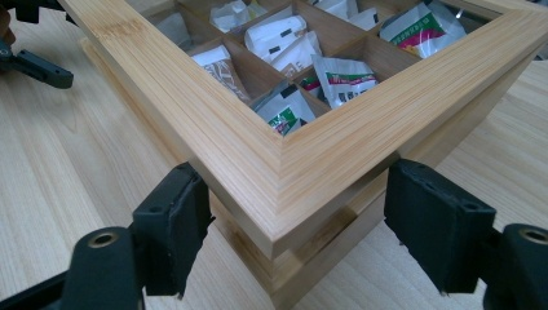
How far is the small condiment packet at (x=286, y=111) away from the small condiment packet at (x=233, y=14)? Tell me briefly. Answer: Estimated: 12.9 centimetres.
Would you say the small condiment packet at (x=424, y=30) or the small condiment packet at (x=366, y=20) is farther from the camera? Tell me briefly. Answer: I'd go with the small condiment packet at (x=366, y=20).
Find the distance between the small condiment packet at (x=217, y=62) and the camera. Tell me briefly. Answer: Looks like 18.5 centimetres.
